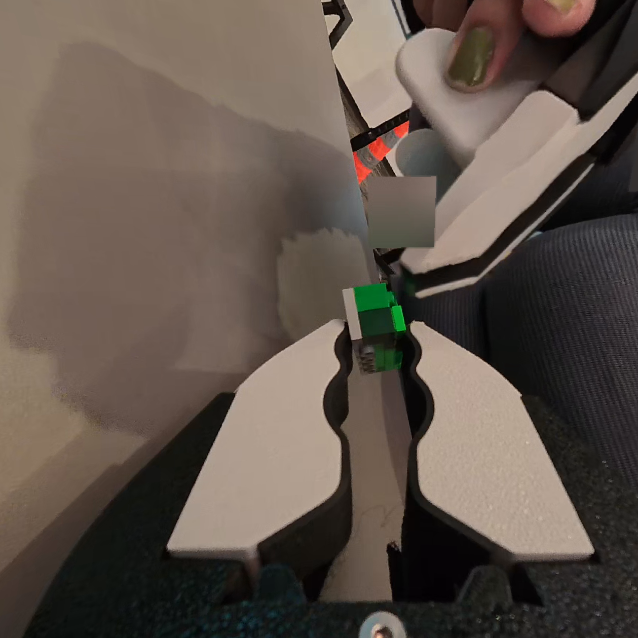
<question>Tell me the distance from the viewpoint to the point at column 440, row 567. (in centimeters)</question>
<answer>6.8 centimeters</answer>
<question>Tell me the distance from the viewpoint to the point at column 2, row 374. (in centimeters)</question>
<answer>9.0 centimeters</answer>
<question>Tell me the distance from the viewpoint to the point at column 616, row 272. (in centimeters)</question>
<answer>24.6 centimeters</answer>
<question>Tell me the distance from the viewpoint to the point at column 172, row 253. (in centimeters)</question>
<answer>14.7 centimeters</answer>
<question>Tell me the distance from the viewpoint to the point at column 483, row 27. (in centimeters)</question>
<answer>11.1 centimeters</answer>
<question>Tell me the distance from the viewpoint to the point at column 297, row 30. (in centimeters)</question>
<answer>43.4 centimeters</answer>
